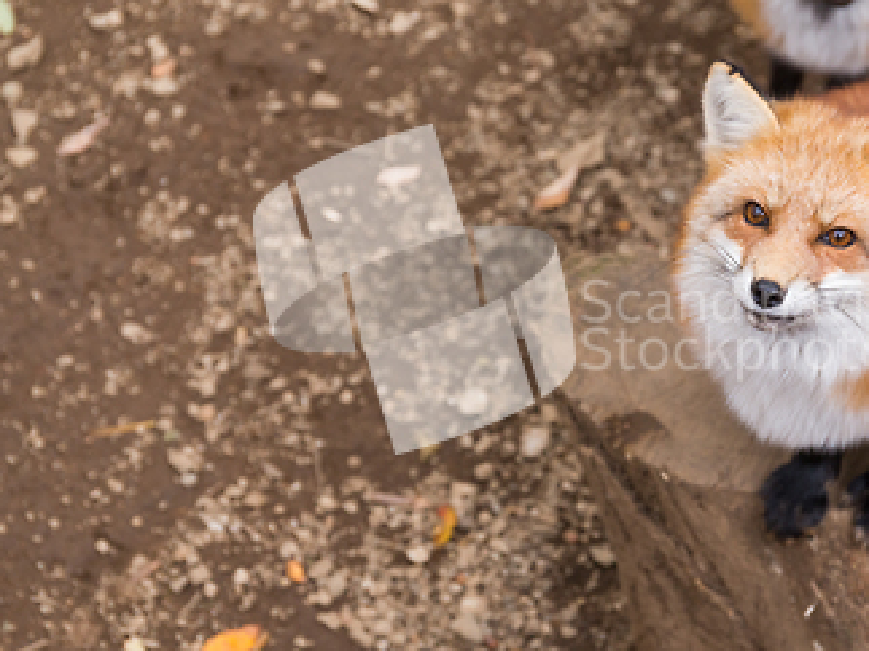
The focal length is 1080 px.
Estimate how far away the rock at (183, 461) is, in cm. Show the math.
Endpoints: (167, 459), (203, 459)
Physical span ≈ 12.5 cm
Span in pixels = 203 − 167 = 36 px
Distance from the camera = focal length × physical span ÷ span in pixels = 1080 × 12.5 ÷ 36 = 375.0 cm
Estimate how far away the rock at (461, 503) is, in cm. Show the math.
Endpoints: (462, 480), (462, 522)
Physical span ≈ 14.5 cm
Span in pixels = 522 − 480 = 42 px
Distance from the camera = focal length × physical span ÷ span in pixels = 1080 × 14.5 ÷ 42 = 372.9 cm
